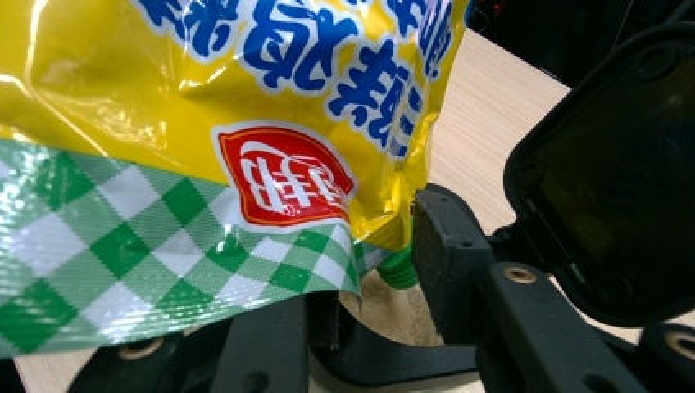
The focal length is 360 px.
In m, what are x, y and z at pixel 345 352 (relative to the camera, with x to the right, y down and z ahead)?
(0.000, 0.040, 0.090)

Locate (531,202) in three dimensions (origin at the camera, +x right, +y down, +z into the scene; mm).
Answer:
(63, 2, 121)

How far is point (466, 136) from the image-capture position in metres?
0.333

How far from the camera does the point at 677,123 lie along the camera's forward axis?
0.323 ft

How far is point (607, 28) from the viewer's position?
1518 mm

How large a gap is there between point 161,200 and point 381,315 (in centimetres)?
15.6

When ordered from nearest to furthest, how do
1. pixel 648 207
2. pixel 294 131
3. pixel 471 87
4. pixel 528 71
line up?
pixel 294 131
pixel 648 207
pixel 471 87
pixel 528 71

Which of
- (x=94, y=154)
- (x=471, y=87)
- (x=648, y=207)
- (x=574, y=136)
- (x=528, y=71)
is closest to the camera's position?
(x=94, y=154)

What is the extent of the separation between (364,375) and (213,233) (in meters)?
0.055

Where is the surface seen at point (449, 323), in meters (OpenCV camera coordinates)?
(0.023, 0.028, 0.079)

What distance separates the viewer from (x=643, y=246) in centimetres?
10.2

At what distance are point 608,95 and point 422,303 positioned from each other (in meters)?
0.137

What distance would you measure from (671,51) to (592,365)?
10.2 centimetres

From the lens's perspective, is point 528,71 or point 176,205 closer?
point 176,205

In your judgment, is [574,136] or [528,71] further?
[528,71]

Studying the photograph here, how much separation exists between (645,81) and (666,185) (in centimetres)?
3.3

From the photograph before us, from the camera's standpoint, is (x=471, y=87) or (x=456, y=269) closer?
(x=456, y=269)

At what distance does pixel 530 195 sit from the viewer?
126mm

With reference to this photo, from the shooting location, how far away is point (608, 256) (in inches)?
4.34

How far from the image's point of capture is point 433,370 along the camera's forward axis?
0.080m

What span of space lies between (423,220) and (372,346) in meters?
0.038

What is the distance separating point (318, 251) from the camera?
0.234 ft

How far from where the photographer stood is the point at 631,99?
0.109 metres
